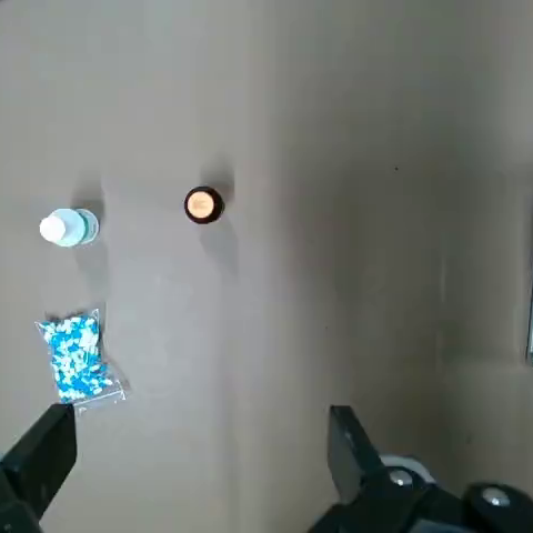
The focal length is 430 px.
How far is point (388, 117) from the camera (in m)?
0.552
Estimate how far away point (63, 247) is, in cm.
58.4
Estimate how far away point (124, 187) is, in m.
0.571
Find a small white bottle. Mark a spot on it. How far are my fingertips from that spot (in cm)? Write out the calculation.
Where the fingertips would meet: at (204, 412), depth ≈ 15.6 cm
Small white bottle: at (68, 228), depth ≈ 49.8 cm
Ahead = object depth - fingertip depth = 49.8 - 15.6 = 34.2 cm
Right of the fingertips ≈ -17.6 cm
Down from the fingertips ≈ -10.2 cm
Distance = √(ahead² + right² + down²) = √(34.2² + (-17.6)² + (-10.2)²) = 39.8 cm
